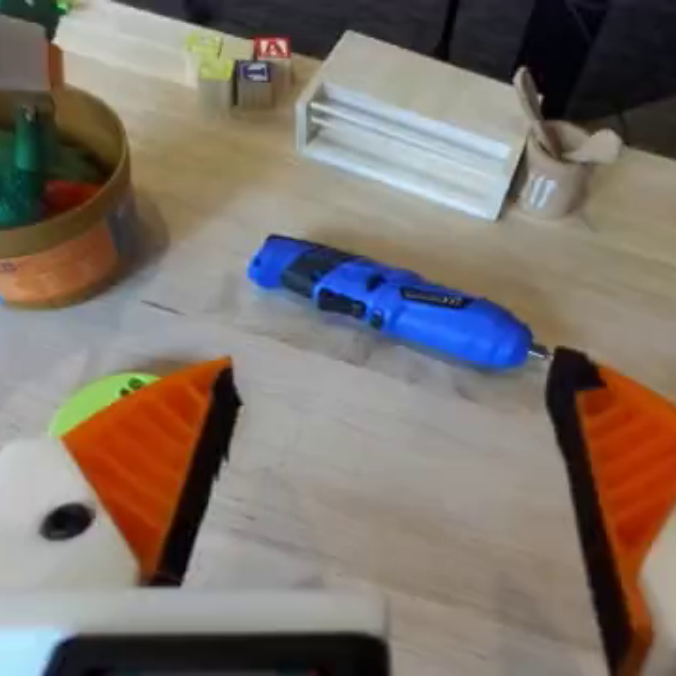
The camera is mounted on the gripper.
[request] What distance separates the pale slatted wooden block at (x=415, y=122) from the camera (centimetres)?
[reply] roughly 56 cm
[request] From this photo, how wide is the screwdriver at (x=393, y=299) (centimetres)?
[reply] roughly 5 cm
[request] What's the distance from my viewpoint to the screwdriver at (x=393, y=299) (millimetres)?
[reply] roughly 472 mm
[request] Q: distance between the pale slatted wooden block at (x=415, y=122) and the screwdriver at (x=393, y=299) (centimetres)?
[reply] roughly 17 cm
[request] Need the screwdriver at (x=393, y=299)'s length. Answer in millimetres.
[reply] roughly 208 mm
